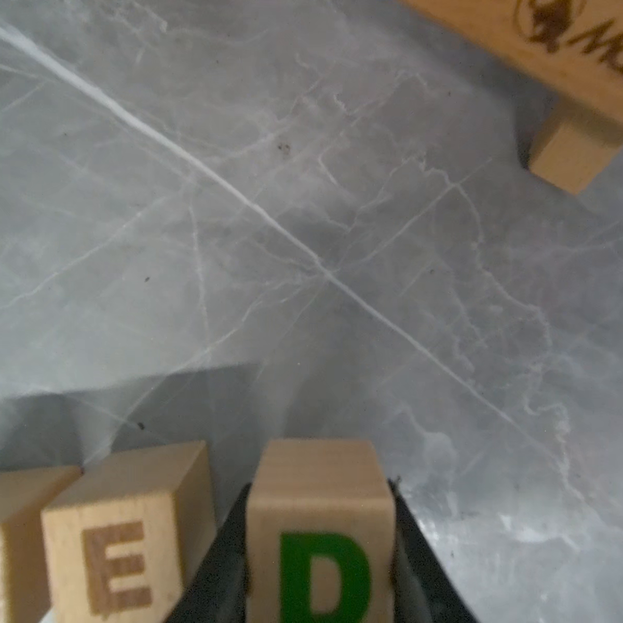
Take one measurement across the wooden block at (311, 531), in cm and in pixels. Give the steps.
Actual size ≈ 2.9 cm
Opposite edges: (246, 531), (394, 531)
Size in pixels = 394 - 246 = 148 px
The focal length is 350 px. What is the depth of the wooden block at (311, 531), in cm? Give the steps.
Distance from the camera = focal length × actual size / size in pixels = 350 × 2.9 / 148 = 6.9 cm
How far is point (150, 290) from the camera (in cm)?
10.8
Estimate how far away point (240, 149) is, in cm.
11.0
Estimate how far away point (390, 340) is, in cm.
11.2
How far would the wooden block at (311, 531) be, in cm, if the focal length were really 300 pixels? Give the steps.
Distance from the camera = focal length × actual size / size in pixels = 300 × 2.9 / 148 = 5.9 cm
